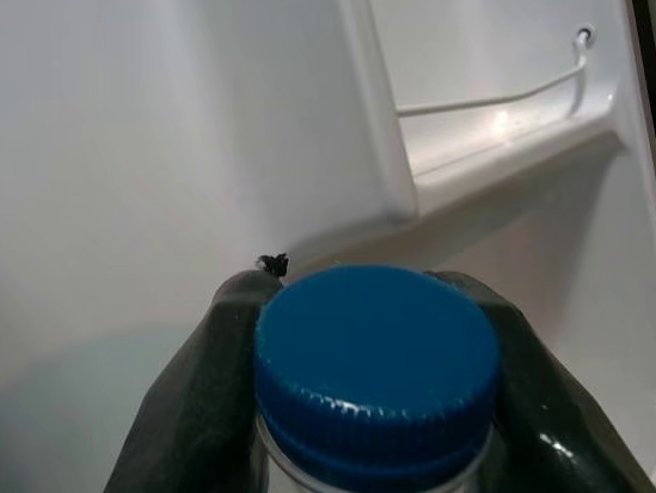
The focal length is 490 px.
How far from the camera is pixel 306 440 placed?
6.3 cm

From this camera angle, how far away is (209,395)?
0.196ft

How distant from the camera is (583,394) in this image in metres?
0.067

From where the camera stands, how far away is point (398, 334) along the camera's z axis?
6.2 cm

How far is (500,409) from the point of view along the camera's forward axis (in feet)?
0.210

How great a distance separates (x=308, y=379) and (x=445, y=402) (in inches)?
0.61

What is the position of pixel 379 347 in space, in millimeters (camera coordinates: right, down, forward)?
(6, 12, 60)

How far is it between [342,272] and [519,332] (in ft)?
0.088

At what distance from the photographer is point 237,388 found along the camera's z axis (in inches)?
2.40

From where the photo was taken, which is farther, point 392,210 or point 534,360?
point 392,210

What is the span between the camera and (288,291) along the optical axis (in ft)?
0.220

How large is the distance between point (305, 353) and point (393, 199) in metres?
0.073

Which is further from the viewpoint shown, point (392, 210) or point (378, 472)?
point (392, 210)

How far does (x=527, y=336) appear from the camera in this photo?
71 millimetres

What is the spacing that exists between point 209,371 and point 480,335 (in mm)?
35

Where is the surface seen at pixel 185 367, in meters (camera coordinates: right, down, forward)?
(-0.019, 0.016, 0.064)

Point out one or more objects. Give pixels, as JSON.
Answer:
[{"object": "wire rail", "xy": [490, 99]}]
